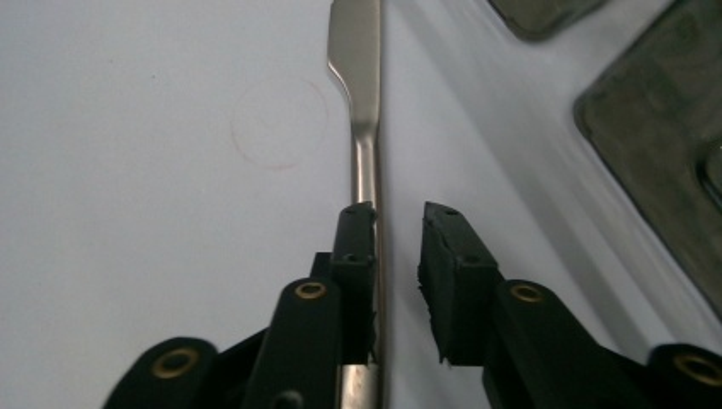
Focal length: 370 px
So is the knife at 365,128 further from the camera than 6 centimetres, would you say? Yes.
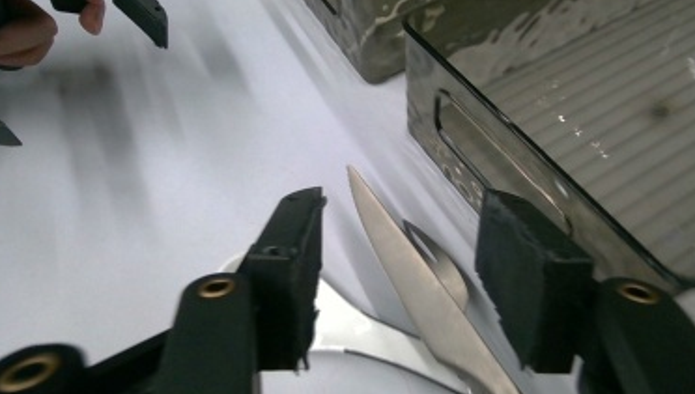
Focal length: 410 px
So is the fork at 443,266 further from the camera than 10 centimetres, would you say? Yes.
